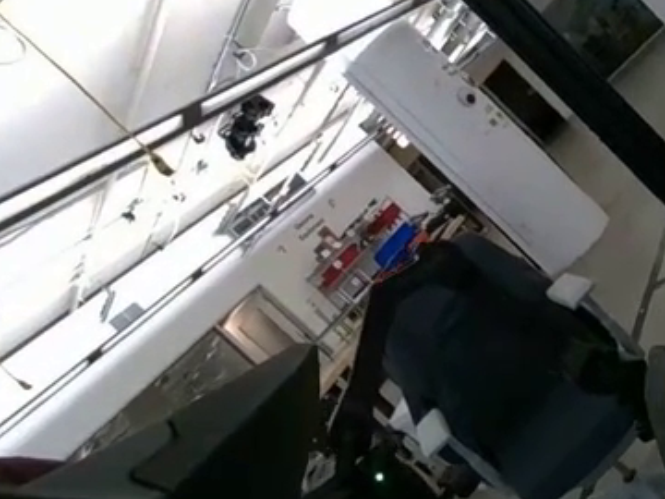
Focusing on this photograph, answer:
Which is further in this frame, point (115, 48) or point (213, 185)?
point (213, 185)

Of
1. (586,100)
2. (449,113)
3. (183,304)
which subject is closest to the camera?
(586,100)

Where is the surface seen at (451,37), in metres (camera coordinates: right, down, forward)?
(1.001, -1.760, 4.940)

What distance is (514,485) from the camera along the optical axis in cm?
163.8

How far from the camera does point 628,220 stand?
13.905 ft

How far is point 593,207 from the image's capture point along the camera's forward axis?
14.232 feet

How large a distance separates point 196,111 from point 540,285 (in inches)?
75.43

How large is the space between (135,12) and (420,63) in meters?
2.00

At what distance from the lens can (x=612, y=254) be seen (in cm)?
397.7

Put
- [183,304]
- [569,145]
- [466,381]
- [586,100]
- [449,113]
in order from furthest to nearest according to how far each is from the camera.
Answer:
1. [183,304]
2. [569,145]
3. [449,113]
4. [466,381]
5. [586,100]

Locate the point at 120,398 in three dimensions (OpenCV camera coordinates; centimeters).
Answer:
(-170.0, 122.4, 519.4)

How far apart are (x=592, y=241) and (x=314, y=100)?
2.79 m

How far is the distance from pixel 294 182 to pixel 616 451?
429.6 cm

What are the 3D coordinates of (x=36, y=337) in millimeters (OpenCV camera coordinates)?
(-2360, 718, 5245)

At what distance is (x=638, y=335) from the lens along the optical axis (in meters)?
2.86

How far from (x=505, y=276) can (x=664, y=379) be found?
1859 millimetres

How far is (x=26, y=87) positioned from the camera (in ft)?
10.70

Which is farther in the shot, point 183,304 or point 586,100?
point 183,304

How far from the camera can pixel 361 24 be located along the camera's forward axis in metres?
4.23

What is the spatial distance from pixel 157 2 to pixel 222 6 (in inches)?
21.94

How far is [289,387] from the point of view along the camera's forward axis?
3.56 inches

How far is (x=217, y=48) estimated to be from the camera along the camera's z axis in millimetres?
4274

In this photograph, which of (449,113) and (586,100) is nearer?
(586,100)
